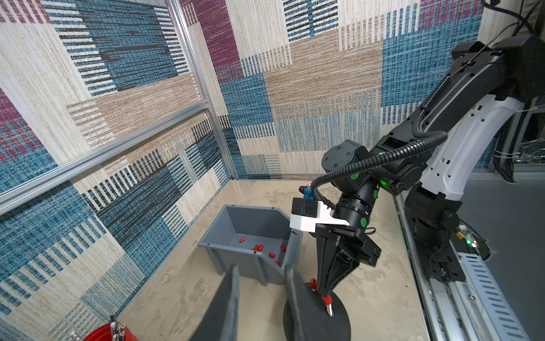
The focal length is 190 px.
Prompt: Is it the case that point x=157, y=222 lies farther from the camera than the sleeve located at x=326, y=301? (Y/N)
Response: Y

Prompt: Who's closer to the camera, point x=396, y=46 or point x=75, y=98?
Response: point x=75, y=98

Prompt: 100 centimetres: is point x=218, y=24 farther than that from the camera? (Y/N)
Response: N

